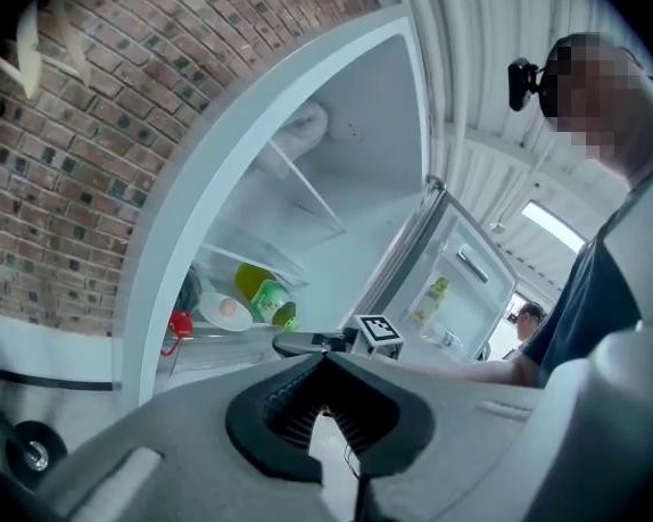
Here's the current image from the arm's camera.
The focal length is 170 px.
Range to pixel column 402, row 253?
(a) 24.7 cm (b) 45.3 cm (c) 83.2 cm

b

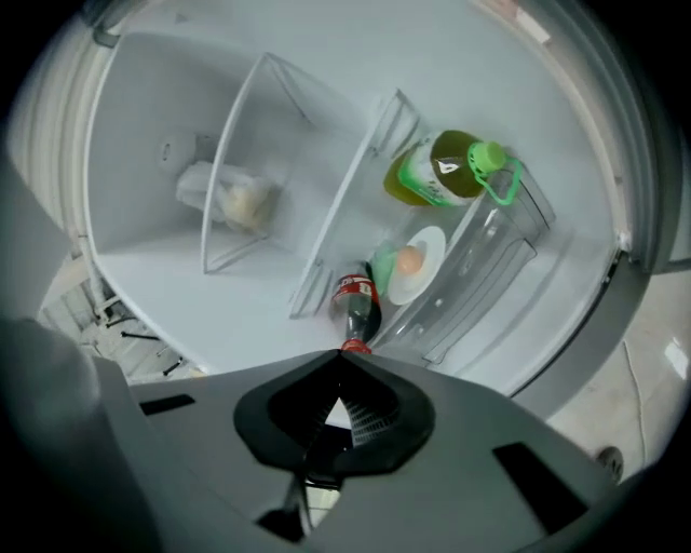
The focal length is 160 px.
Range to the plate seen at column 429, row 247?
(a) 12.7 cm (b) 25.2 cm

b

